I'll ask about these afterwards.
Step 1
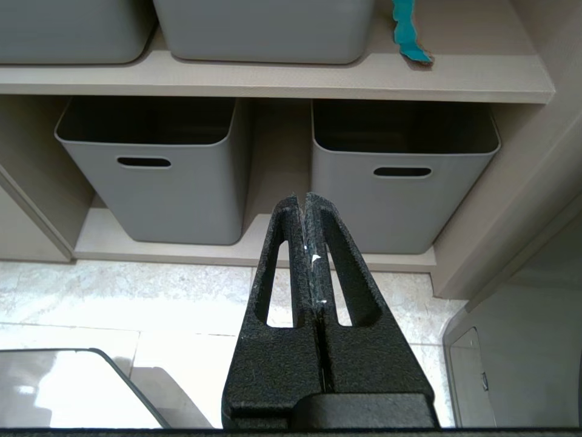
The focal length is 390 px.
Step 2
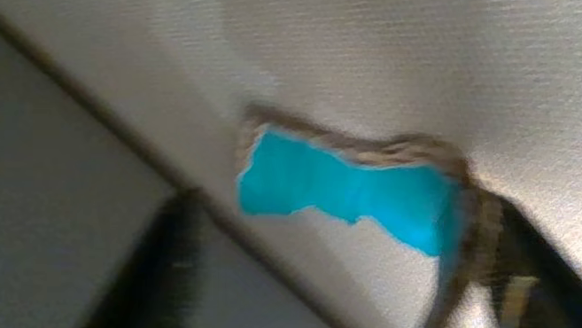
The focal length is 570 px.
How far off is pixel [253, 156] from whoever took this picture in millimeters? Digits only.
171
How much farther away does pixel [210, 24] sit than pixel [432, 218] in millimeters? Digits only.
35
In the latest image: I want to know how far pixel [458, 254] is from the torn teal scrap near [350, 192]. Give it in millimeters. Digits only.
36
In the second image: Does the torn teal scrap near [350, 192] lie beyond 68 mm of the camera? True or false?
True
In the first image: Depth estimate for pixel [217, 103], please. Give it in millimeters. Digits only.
830
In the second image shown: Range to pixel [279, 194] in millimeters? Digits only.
170
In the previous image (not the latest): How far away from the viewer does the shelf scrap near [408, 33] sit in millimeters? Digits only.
482
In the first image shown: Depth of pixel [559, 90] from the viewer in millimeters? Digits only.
447
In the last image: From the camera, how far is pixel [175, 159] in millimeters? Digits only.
213
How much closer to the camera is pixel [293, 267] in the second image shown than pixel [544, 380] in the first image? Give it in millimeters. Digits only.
245
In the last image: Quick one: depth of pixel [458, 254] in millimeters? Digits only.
131
